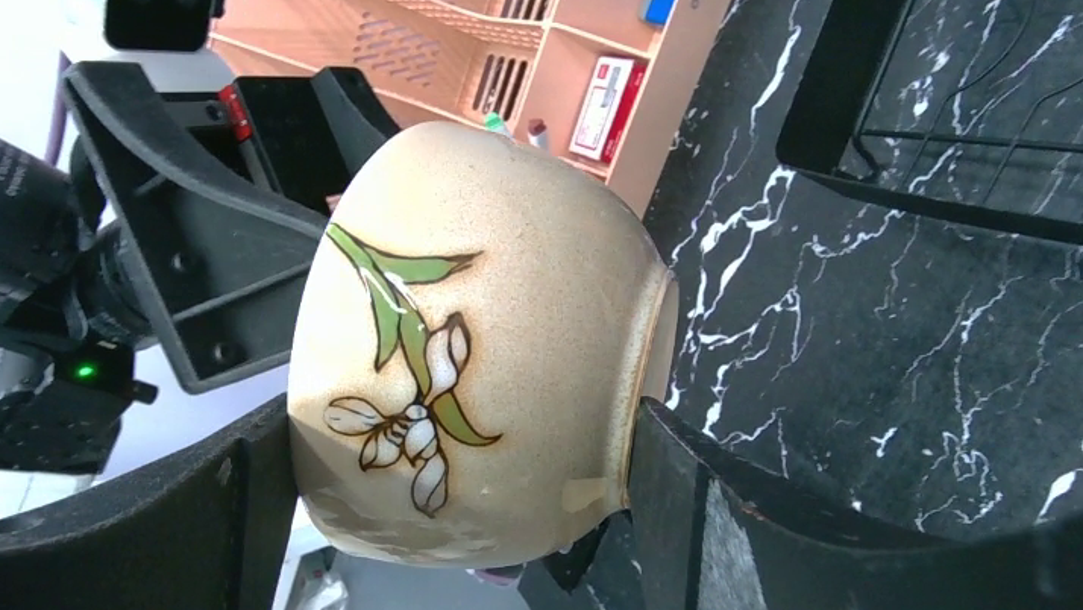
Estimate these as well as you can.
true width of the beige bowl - 6.9 cm.
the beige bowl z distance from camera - 12.5 cm.
